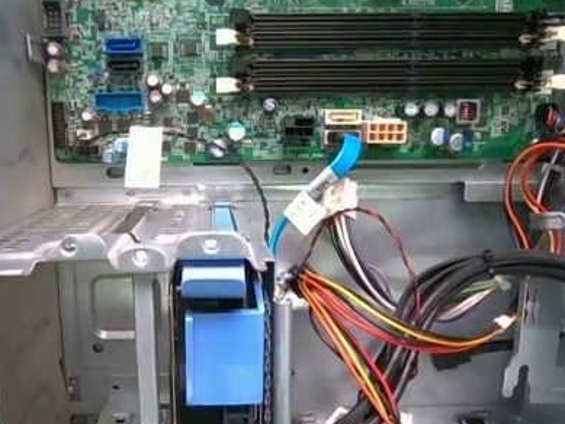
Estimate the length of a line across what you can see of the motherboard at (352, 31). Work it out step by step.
Actual span ≈ 23.2 cm
Edge pixels: (45, 31), (561, 31)
Span in pixels = 561 − 45 = 516 px
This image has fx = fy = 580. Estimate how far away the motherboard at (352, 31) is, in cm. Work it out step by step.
Distance from the camera = focal length × actual span ÷ span in pixels = 580 × 23.2 ÷ 516 = 26.1 cm
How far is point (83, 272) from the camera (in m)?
0.307
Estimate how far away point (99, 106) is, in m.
0.272
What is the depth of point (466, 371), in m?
0.322
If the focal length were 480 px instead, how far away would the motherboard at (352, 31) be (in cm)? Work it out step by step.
Distance from the camera = focal length × actual span ÷ span in pixels = 480 × 23.2 ÷ 516 = 21.6 cm
